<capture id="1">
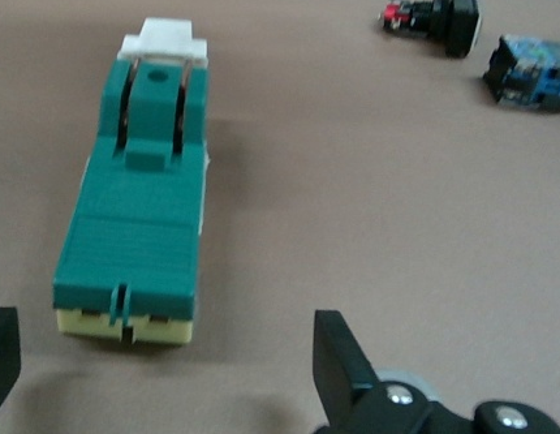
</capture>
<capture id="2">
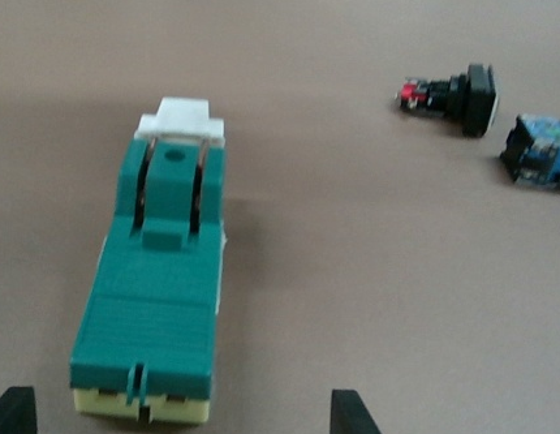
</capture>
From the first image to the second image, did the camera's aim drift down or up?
Up.

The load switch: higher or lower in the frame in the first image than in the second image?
Higher.

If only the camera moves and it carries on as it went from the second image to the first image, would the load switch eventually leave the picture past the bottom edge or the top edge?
The top edge.

